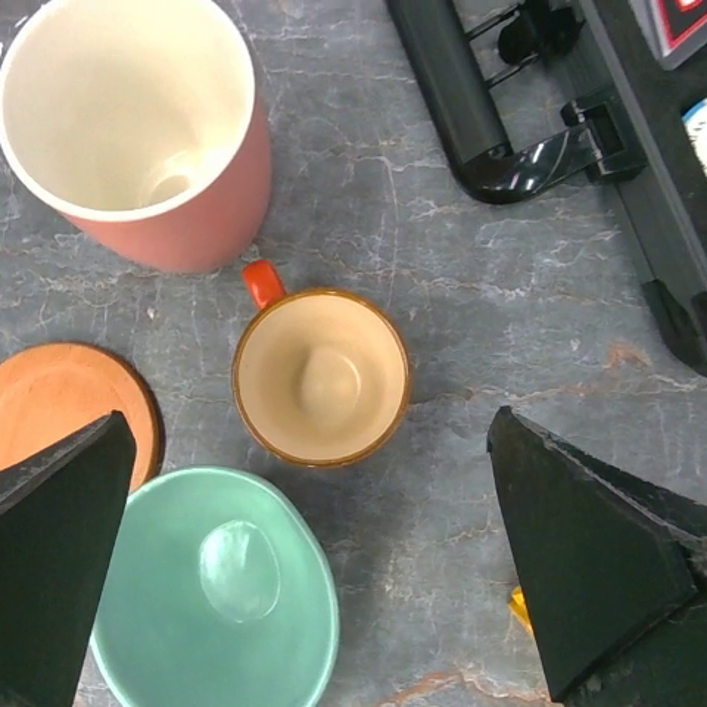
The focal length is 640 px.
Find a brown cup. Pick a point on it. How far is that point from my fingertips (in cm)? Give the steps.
Where the fingertips would meet: at (309, 427), depth ≈ 15.0 cm
Brown cup: at (321, 364), depth ≈ 28.0 cm
Forward = object depth - fingertip depth = 28.0 - 15.0 = 13.0 cm
Right of the fingertips ≈ 0.4 cm
Down from the fingertips ≈ -1.3 cm
Total distance = sqrt(forward^2 + right^2 + down^2) = sqrt(13.0^2 + 0.4^2 + (-1.3)^2) = 13.1 cm
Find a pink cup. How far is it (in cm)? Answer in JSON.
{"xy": [130, 117], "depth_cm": 25.7}
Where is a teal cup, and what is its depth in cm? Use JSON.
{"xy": [212, 637], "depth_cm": 25.8}
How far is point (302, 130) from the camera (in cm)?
30.0
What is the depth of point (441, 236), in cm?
29.0
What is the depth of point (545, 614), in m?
0.114
